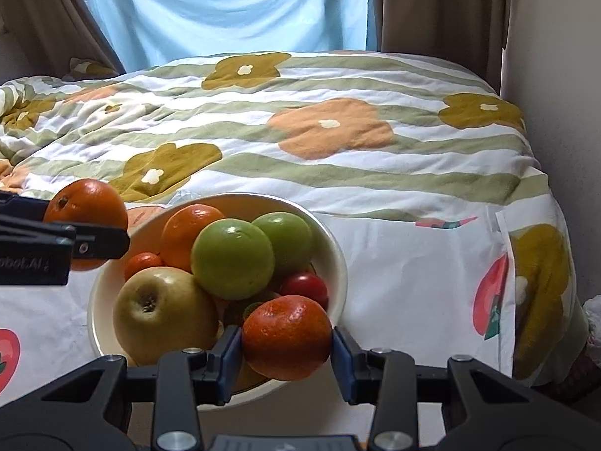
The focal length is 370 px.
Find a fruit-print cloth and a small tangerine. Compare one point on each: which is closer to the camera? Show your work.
Fruit-print cloth: at (417, 265), depth ≈ 29.8 cm
Small tangerine: at (284, 343), depth ≈ 12.5 cm
Comparison: 12.5 < 29.8
Closer: small tangerine
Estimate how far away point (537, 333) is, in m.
0.432
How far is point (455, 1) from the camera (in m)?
1.010
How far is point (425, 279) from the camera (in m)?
0.286
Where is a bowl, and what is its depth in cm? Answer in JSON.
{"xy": [340, 265], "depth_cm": 26.4}
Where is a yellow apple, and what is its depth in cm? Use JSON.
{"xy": [165, 311], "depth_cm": 21.7}
